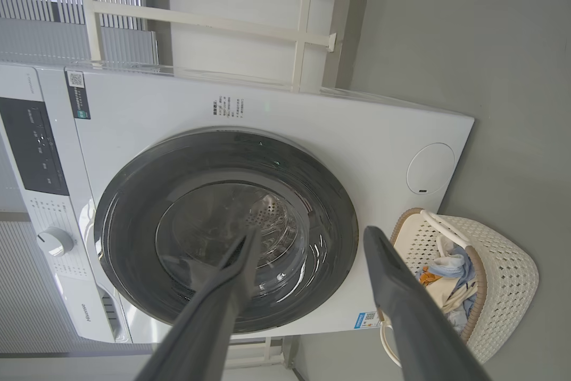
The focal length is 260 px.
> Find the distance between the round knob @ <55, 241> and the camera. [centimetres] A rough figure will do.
44
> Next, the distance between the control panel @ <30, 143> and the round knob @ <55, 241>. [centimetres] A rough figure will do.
17
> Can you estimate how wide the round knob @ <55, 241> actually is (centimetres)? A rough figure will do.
6
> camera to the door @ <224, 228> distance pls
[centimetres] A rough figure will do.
53
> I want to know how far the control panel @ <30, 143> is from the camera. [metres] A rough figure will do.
0.38
